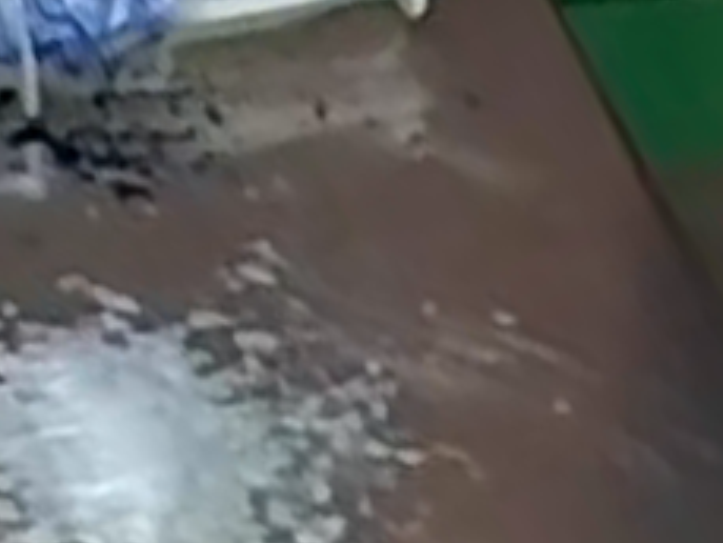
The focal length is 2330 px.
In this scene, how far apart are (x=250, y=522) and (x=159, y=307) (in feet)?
0.16

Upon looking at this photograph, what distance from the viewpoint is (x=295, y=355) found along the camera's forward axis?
0.32 metres

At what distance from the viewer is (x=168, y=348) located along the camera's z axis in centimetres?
32.2

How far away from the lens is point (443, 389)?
317 mm

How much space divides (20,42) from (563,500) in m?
0.12

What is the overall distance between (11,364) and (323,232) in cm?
5.7

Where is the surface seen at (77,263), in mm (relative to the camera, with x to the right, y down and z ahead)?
(-41, -1, 337)

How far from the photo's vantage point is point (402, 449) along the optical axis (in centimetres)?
30.6

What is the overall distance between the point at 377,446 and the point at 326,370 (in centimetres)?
1.6

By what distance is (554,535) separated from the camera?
0.30 m

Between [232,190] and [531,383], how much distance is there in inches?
2.47

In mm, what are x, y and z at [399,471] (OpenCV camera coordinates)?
(5, 26, 302)

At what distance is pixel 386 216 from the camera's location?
35.5 centimetres

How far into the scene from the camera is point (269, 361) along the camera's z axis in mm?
321

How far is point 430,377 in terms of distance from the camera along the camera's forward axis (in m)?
0.32

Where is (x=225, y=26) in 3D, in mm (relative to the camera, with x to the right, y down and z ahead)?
(-22, -40, 386)

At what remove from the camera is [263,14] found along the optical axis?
1.275ft
